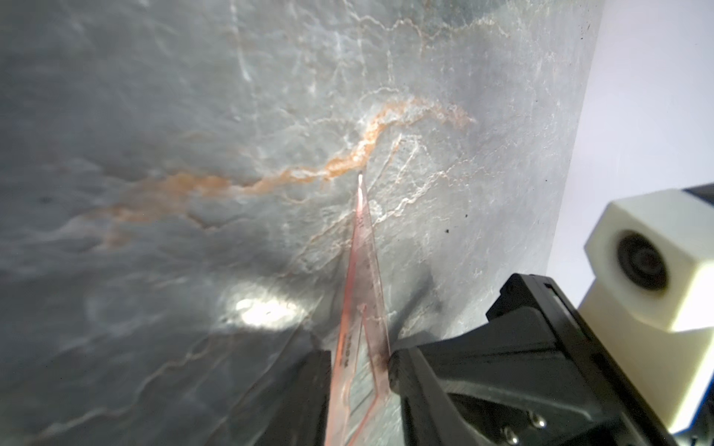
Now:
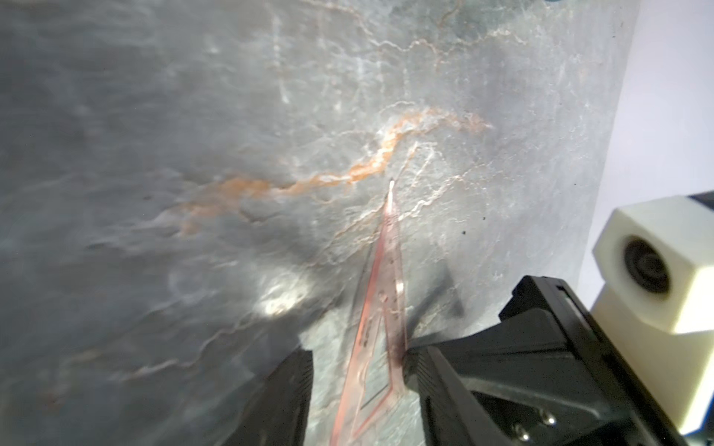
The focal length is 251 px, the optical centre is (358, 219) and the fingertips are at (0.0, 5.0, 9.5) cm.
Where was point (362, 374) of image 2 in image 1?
[345, 396]
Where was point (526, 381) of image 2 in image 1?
[515, 383]
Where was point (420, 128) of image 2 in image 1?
[404, 119]
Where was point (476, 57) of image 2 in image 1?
[462, 45]
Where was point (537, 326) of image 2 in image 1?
[526, 326]
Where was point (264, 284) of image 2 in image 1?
[223, 302]
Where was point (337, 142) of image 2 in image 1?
[312, 131]
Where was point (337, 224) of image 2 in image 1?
[313, 227]
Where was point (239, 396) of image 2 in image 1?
[195, 438]
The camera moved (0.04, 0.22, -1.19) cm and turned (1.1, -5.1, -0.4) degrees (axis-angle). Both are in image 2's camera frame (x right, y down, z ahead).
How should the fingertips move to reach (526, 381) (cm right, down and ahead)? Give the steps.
Match in image 1: (515, 383)
Lens distortion: small
With the camera's turn undone = (515, 383) rotated by (-1.1, 5.1, 0.4) degrees = (549, 402)
Parallax in x = 549 - 526 = 23 px
Pixels from centre = 549 - 358 = 191 px
Depth = (focal length * move right - pixels from centre * move ahead) / parallax = (251 * 0.04 - 191 * (-1.19)) / 23 = (10.04 - (-227.29)) / 23 = 237.33 / 23 = 10.3 cm
Right of the camera ~ 6.9 cm
Down from the camera ~ 6.2 cm
Offset = (right, down, depth) - fingertips = (6.9, 6.2, 10.3) - (0.0, 5.0, 9.5) = (6.9, 1.2, 0.8) cm
Between the fingers? no
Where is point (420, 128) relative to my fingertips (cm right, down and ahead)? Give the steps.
Match in image 1: (404, 119)
Lens distortion: small
With the camera's turn undone = (404, 119) rotated by (-1.1, 5.1, 0.4) degrees = (428, 123)
Parallax in x = 428 - 420 = 8 px, too small to triangulate
Depth by eye ~ 11.9 cm
Right of the camera ~ 2.9 cm
Down from the camera ~ -4.1 cm
Offset = (right, down, depth) - fingertips = (2.9, -4.1, 11.9) - (0.0, 5.0, 9.5) = (2.9, -9.1, 2.4) cm
Between the fingers? no
